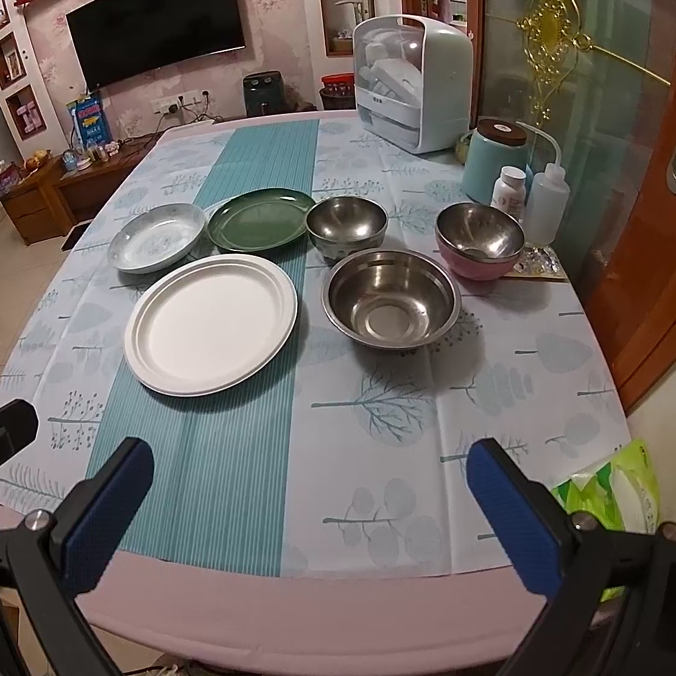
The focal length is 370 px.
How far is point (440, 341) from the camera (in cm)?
40.6
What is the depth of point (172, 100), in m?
1.916
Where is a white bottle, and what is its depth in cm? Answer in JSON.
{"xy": [550, 191], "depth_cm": 42.8}
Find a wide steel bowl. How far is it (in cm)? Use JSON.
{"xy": [385, 298], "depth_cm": 44.9}
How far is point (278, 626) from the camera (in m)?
0.241
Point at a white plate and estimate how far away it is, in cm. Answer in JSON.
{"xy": [218, 317], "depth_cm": 46.0}
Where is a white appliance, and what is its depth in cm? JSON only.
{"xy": [411, 64], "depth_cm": 62.5}
